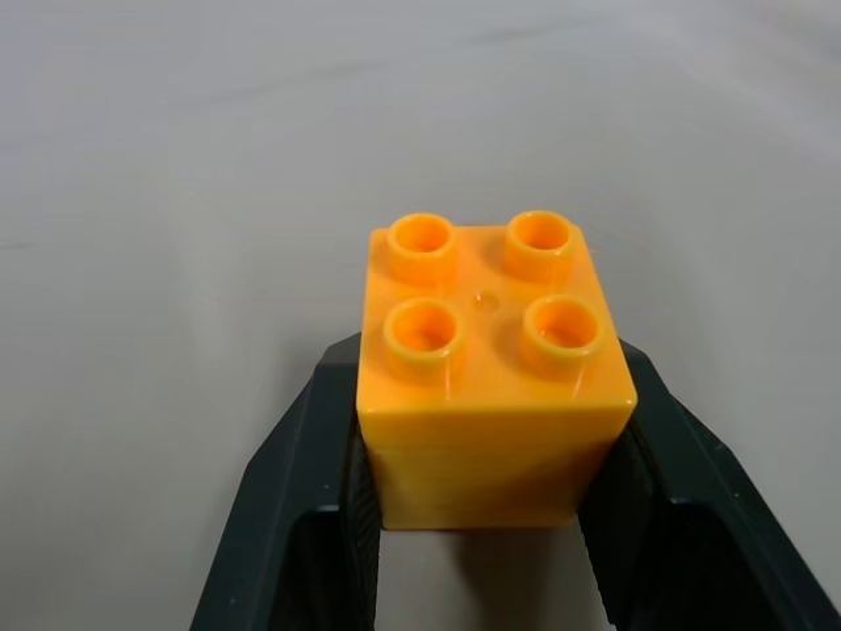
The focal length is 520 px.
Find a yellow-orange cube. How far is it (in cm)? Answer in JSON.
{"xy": [497, 395], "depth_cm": 6.2}
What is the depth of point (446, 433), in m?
0.06
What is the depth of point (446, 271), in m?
0.07
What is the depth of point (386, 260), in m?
0.08
